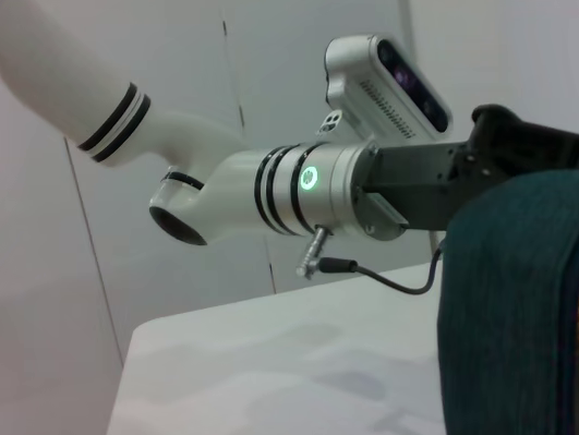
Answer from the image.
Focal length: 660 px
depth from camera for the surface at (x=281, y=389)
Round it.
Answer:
I'd estimate 18 inches.
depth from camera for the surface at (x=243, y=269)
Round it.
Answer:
I'd estimate 60 inches.
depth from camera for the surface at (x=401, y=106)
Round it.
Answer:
I'd estimate 15 inches.
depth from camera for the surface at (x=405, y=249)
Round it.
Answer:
I'd estimate 60 inches.
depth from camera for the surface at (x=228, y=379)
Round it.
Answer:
I'd estimate 19 inches.
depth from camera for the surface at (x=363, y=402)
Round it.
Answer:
I'd estimate 17 inches.
